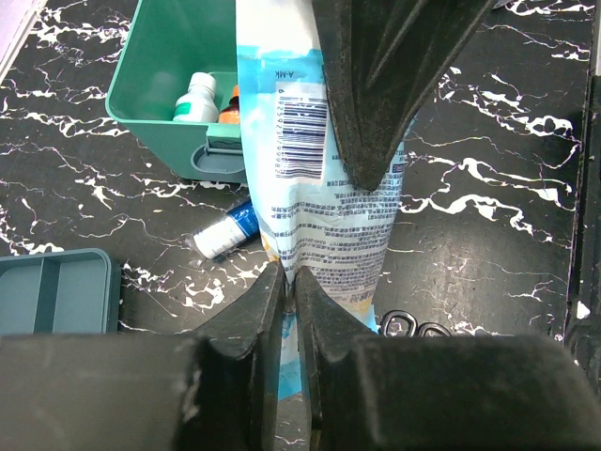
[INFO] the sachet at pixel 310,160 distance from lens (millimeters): 126
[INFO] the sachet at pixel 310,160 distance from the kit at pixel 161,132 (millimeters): 212
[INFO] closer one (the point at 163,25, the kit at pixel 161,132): kit at pixel 161,132
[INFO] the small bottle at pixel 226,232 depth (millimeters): 353
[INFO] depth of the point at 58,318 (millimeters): 378
